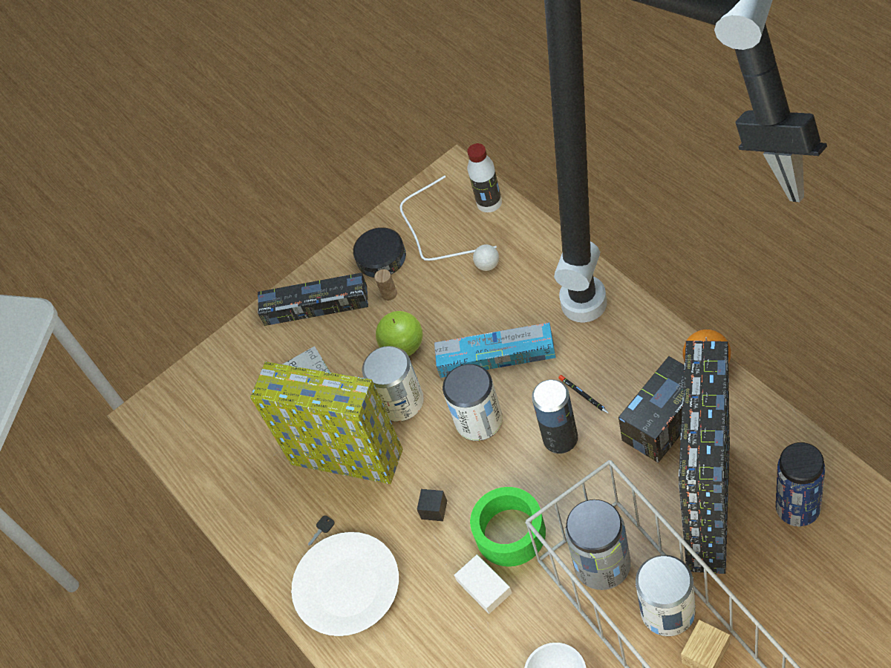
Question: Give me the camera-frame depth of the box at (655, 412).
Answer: 1.89 metres

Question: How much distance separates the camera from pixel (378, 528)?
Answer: 1.95 metres

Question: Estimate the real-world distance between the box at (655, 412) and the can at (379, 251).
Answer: 0.57 metres

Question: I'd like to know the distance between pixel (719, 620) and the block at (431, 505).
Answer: 0.43 metres

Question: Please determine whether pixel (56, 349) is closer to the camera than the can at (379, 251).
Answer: No

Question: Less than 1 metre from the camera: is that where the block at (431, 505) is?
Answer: No

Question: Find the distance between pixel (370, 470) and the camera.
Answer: 1.97 metres

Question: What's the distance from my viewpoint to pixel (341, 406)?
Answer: 1.83 metres

